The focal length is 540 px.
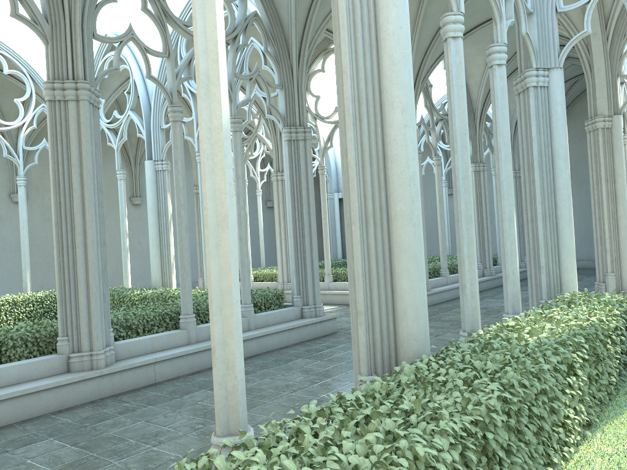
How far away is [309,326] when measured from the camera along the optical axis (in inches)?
400

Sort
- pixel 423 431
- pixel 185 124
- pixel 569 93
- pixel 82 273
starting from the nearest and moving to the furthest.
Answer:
pixel 423 431 < pixel 82 273 < pixel 185 124 < pixel 569 93

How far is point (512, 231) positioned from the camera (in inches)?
257

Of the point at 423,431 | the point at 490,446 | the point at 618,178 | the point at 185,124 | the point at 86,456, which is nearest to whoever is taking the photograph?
the point at 423,431

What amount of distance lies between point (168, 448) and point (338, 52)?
3793 mm

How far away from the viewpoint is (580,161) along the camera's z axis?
921 inches

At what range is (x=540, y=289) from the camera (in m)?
7.68

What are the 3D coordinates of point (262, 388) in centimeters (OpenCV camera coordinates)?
(-65, 195, 686)

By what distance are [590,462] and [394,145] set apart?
108 inches

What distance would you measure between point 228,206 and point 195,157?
56.1ft

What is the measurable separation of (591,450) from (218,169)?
358 cm

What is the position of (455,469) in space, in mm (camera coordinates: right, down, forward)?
(740, 1218, 2823)

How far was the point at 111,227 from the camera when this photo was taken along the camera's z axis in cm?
2135

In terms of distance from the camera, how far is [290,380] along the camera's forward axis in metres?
7.20

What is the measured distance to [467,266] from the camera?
5.53 metres

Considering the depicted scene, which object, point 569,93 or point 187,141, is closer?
point 187,141

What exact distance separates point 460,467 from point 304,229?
8181 millimetres

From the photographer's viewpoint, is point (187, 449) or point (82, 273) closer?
point (187, 449)

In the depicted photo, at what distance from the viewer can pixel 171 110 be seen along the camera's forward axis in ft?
27.6

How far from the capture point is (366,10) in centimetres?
409

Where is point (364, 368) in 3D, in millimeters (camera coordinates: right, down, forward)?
(378, 988, 4011)

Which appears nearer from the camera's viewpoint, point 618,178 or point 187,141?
point 618,178

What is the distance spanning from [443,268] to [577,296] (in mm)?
8750
